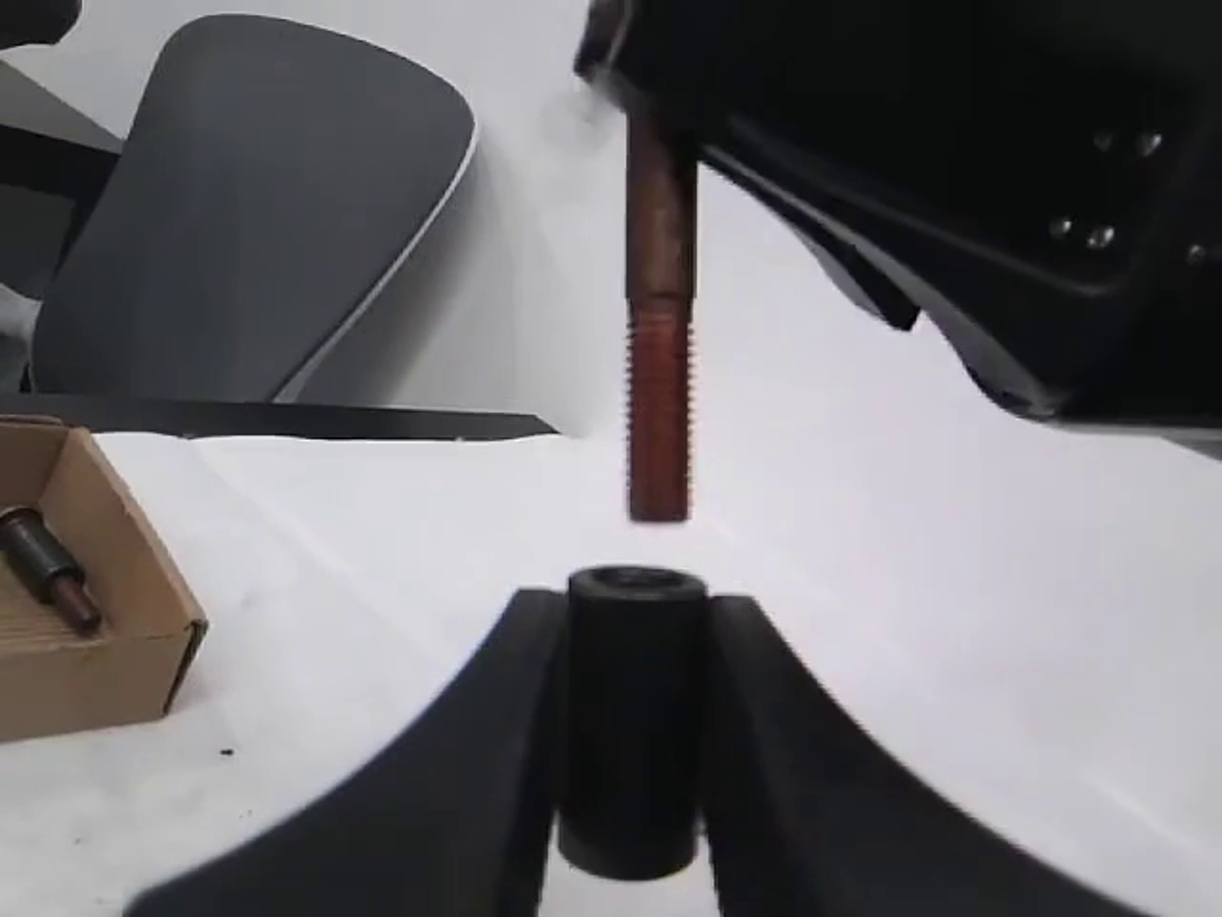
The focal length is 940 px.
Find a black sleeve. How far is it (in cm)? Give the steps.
Position in the image: (632, 726)
Edges: (629, 879), (639, 568)
Size in the image = √((639 - 629)² + (879 - 568)²) = 311 px
Physical size ≈ 3.5 cm
Distance from the camera = focal length × physical size / size in the image = 940 × 3.5 / 311 = 10.6 cm
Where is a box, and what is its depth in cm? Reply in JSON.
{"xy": [104, 679], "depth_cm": 31.0}
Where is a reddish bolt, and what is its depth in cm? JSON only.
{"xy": [661, 362], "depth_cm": 11.8}
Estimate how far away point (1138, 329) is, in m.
0.114
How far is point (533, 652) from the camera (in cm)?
9.9
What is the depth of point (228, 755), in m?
0.324
